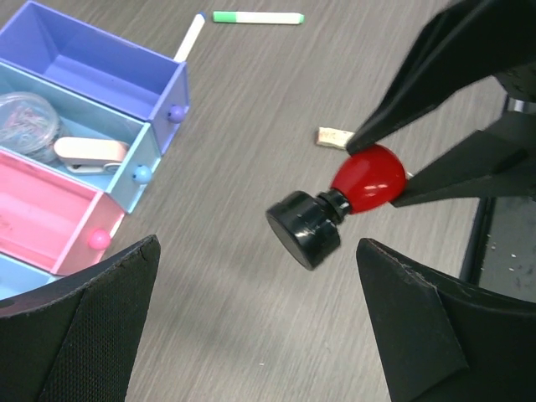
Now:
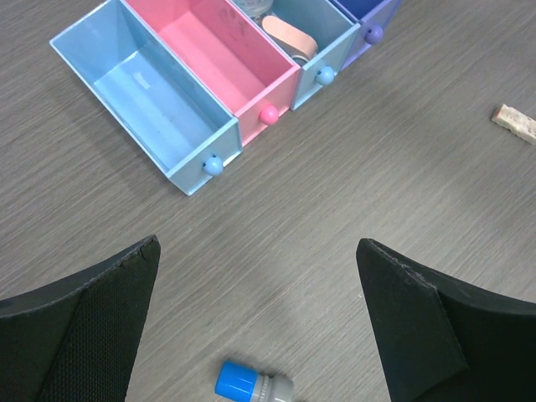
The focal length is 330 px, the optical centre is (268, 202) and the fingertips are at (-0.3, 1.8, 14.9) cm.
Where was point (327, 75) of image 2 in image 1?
[144, 175]
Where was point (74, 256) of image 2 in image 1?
out of view
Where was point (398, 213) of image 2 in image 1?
[268, 268]
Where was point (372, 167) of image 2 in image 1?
[227, 234]
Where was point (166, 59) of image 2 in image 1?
out of view
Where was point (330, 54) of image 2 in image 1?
[137, 154]
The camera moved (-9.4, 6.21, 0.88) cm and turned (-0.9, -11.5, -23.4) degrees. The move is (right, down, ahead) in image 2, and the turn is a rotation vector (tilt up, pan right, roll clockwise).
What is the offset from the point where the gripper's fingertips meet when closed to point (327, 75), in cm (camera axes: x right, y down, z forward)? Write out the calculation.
Match in image 1: (144, 175)
Lens distortion: small
With the camera's turn undone = (144, 175) rotated by (0.9, 11.5, 23.4) degrees = (234, 139)
Shift in x = 234 − 327 = -93 px
Pixels from centre = 234 − 268 = -34 px
Depth = (focal length × move right − pixels from centre × move ahead) ÷ shift = (330 × (-9.4) − (-34) × 0.88) ÷ (-93) = (-3102 − (-29.92)) ÷ (-93) = -3072.08 ÷ (-93) = 33.0 cm
Right of the camera = (x − centre x) × depth ÷ focal length = (327 − 268) × 33.0 ÷ 330 = 5.9 cm
Down from the camera = (y − centre y) × depth ÷ focal length = (75 − 202) × 33.0 ÷ 330 = -12.7 cm
Offset = (right, down, depth) − fingertips = (5.9, -12.7, 33.0) − (-0.3, 1.8, 14.9) = (6.2, -14.5, 18.1) cm
Would the fingertips close on that exact spot? no
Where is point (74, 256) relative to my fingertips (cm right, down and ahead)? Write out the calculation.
Match in image 1: out of view, so can't triangulate
Estimated depth ≈ 31.1 cm
Right of the camera ≈ -18.5 cm
Down from the camera ≈ 5.2 cm
Offset = (right, down, depth) − fingertips = (-18.5, 5.2, 31.1) − (-0.3, 1.8, 14.9) = (-18.2, 3.4, 16.2) cm
Would the fingertips close on that exact spot? no
